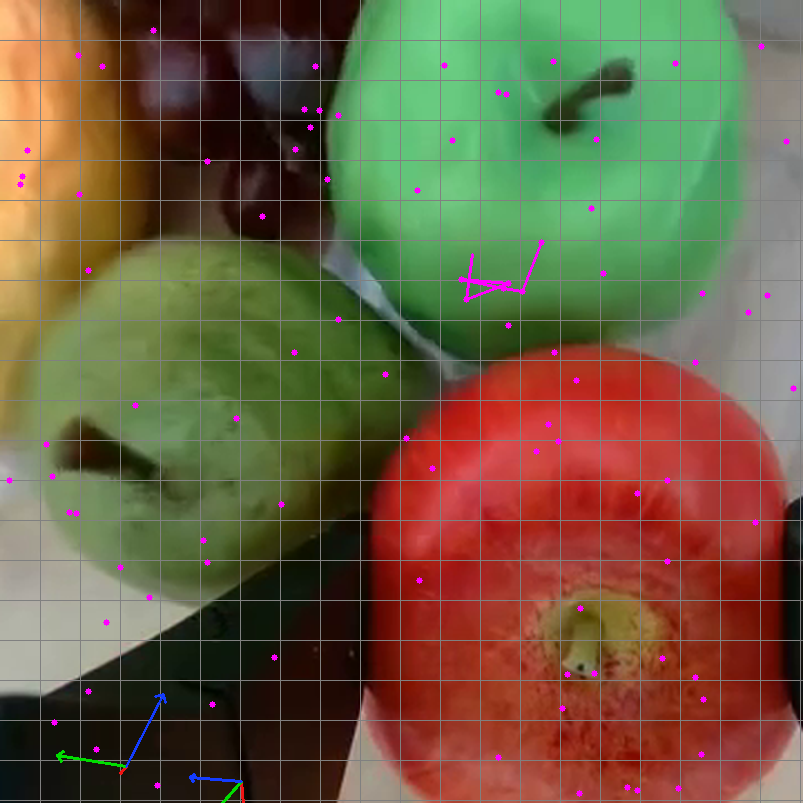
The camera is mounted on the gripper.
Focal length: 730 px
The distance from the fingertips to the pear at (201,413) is 5.6 centimetres.
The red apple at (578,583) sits 1.8 centimetres from the gripper's fingertips.
